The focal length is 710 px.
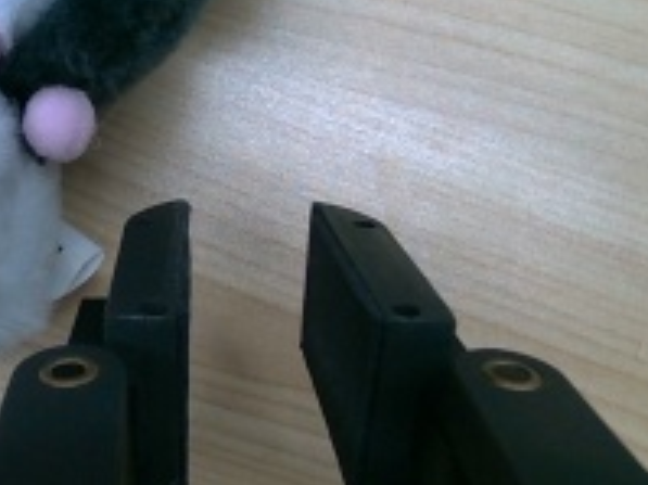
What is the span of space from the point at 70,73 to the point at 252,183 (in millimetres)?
47

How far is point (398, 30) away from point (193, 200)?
0.172ft

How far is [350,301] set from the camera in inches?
3.34

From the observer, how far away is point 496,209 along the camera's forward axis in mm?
141

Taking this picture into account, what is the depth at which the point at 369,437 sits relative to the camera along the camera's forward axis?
8.1 centimetres

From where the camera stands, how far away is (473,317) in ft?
0.449

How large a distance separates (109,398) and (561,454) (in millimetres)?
41

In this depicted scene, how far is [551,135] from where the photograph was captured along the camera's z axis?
0.147 meters

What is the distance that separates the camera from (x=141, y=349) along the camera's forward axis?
0.073 meters

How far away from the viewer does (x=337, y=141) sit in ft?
0.443

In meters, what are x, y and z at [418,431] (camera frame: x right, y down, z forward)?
(0.010, 0.021, 0.081)

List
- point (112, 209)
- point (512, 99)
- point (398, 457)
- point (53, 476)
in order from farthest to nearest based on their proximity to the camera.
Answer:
point (512, 99) → point (112, 209) → point (398, 457) → point (53, 476)

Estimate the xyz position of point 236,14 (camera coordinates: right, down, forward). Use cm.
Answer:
(-1.7, -4.3, 13.4)

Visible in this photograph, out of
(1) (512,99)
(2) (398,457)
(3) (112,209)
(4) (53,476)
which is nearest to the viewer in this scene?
(4) (53,476)

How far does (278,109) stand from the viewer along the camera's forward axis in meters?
0.133

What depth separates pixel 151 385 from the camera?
7.4 centimetres

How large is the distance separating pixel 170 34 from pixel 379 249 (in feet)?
0.136

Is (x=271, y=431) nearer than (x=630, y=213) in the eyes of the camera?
Yes

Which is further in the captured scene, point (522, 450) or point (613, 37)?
point (613, 37)

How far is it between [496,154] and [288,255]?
0.045 metres

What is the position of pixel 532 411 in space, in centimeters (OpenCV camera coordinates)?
(1.9, 1.6, 7.2)

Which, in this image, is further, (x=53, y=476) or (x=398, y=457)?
(x=398, y=457)
